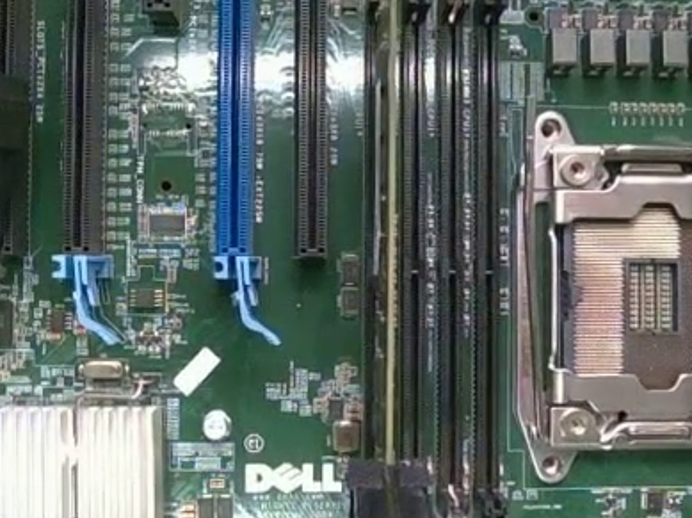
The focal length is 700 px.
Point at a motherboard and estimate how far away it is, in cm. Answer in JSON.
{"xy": [273, 159], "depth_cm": 19.4}
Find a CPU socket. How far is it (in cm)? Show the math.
Position in the image: (648, 278)
Endpoints: (648, 146), (653, 447)
Apparent span = sqrt((653 - 648)**2 + (447 - 146)**2) = 301 px
Physical span ~ 8.3 cm
Distance from the camera = focal length * physical span / apparent span = 700 * 8.3 / 301 = 19.3 cm
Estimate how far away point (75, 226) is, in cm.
18.5
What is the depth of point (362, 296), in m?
0.194
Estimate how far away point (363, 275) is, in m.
0.194
